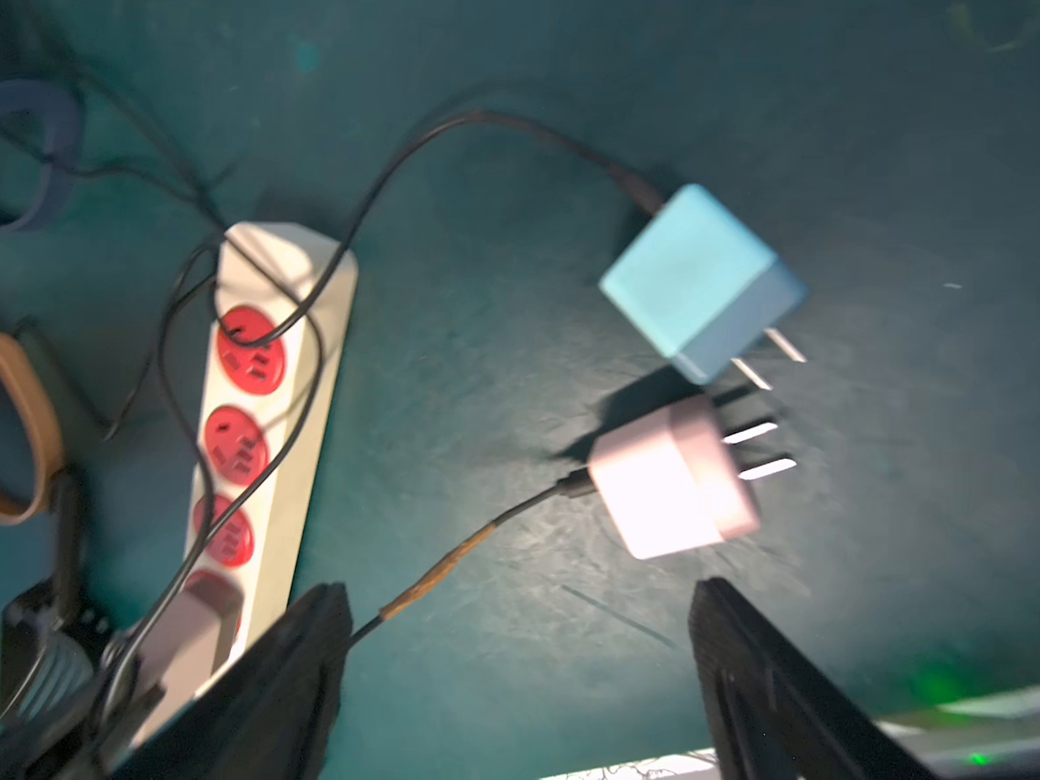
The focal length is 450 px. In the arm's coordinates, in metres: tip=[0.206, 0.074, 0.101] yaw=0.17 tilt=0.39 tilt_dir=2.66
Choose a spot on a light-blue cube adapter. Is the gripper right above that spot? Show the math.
Light-blue cube adapter: pixel (696, 282)
Going straight down, the gripper lands at: (585, 465)
Gap right in the image ≈ 0.031 m
Gap up in the image ≈ 0.063 m
Image right, in the arm's axes = (cos(yaw), sin(yaw)) = (cos(0.17), sin(0.17)) = (0.986, 0.169)
Image up, in the arm's axes = (-sin(yaw), cos(yaw)) = (-0.169, 0.986)
Move = gap right * image right + gap up * image up = 0.031 * (0.986, 0.169) + 0.063 * (-0.169, 0.986) = (0.020, 0.067) m
New position = tip + move = (0.206, 0.074) + (0.020, 0.067) = (0.226, 0.141) m
Length of the move = sqrt(0.020^2 + 0.067^2) = 0.070 m
Lined up (within 0.02 m)? 0.070 >= 0.02, so no
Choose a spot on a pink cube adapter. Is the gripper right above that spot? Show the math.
Pink cube adapter: pixel (670, 487)
Going straight down, the gripper lands at: (585, 465)
Gap right in the image ≈ 0.029 m
Gap up in the image ≈ -0.001 m
Image right, in the arm's axes = (cos(yaw), sin(yaw)) = (cos(0.17), sin(0.17)) = (0.986, 0.169)
Image up, in the arm's axes = (-sin(yaw), cos(yaw)) = (-0.169, 0.986)
Move = gap right * image right + gap up * image up = 0.029 * (0.986, 0.169) + (-0.001) * (-0.169, 0.986) = (0.029, 0.004) m
New position = tip + move = (0.206, 0.074) + (0.029, 0.004) = (0.235, 0.078) m
Length of the move = sqrt(0.029^2 + 0.004^2) = 0.029 m
Lined up (within 0.02 m)? 0.029 >= 0.02, so no
